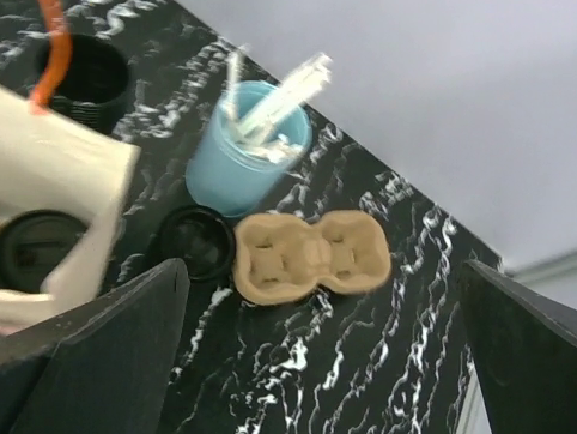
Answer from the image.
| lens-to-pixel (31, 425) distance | 0.07 m |
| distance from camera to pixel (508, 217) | 0.74 m |
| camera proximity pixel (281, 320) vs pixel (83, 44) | Pixel (83, 44) |
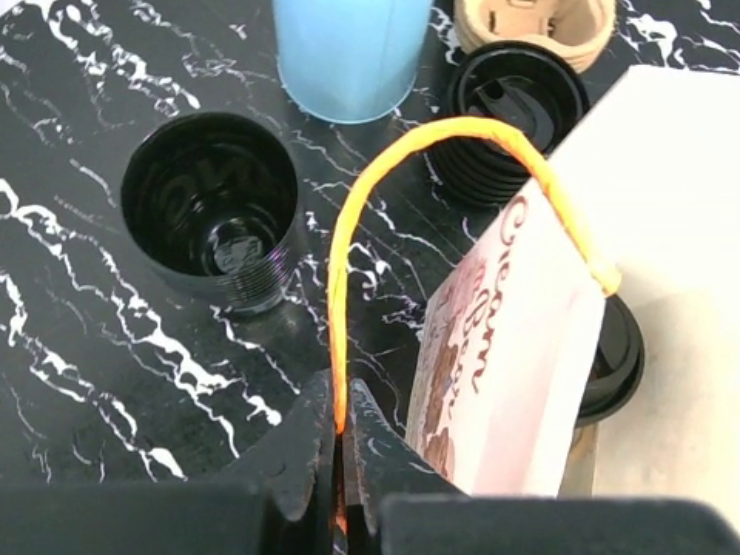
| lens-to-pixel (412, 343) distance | 0.41 m |
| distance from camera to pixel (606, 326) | 0.30 m |
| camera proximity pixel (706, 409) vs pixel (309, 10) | Pixel (706, 409) |
